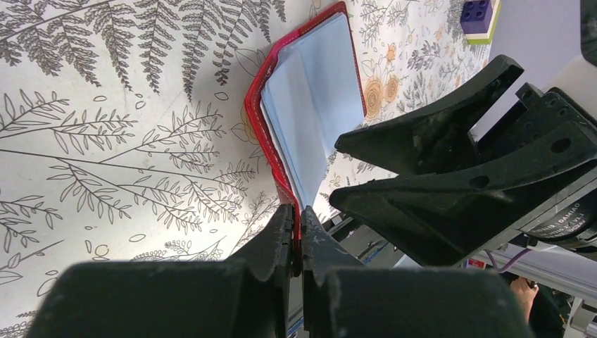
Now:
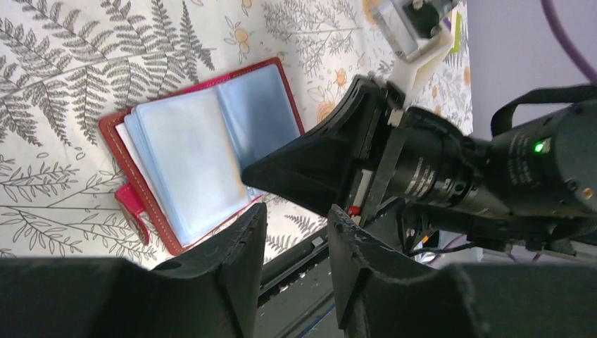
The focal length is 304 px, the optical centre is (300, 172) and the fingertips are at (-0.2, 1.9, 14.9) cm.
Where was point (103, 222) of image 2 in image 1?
[155, 185]
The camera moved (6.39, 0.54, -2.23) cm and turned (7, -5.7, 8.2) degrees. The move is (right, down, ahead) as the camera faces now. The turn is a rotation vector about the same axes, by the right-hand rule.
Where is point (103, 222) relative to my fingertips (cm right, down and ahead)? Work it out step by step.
Same point in image 1: (155, 185)
Lens distortion: small
Without the rotation = (155, 185) rotated by (-7, 5.7, -8.2) degrees = (194, 239)
Parallax in x = 194 - 103 = 91 px
Pixels from centre = 194 - 300 = -106 px
Depth = (focal length * move right - pixels from centre * move ahead) / parallax = (304 * 6.39 - (-106) * (-2.23)) / 91 = (1942.56 - 236.38) / 91 = 1706.18 / 91 = 18.7 cm
Right of the camera = (x - centre x) * depth / focal length = (103 - 300) * 18.7 / 304 = -12.1 cm
Down from the camera = (y - centre y) * depth / focal length = (222 - 172) * 18.7 / 304 = 3.1 cm
Offset = (right, down, depth) - fingertips = (-12.1, 3.1, 18.7) - (-0.2, 1.9, 14.9) = (-11.9, 1.2, 3.8) cm
Between the fingers? no
